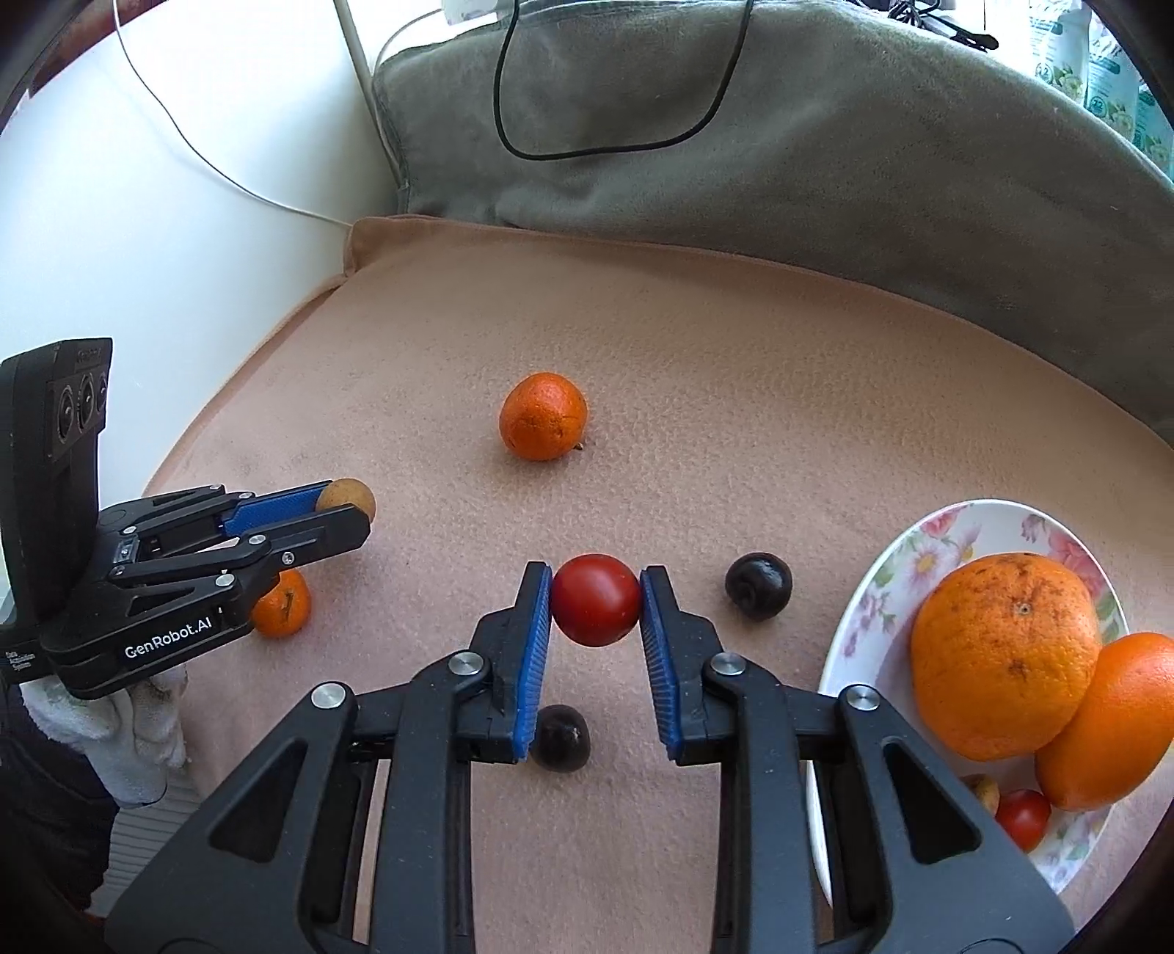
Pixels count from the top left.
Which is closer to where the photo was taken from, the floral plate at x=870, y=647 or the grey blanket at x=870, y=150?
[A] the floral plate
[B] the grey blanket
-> [A] the floral plate
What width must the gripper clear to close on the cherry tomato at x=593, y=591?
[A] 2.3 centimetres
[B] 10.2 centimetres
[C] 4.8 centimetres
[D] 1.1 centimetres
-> [A] 2.3 centimetres
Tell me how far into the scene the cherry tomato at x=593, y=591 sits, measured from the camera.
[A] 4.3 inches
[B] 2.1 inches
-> [A] 4.3 inches
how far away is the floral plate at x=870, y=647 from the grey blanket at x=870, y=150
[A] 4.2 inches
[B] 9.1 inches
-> [B] 9.1 inches
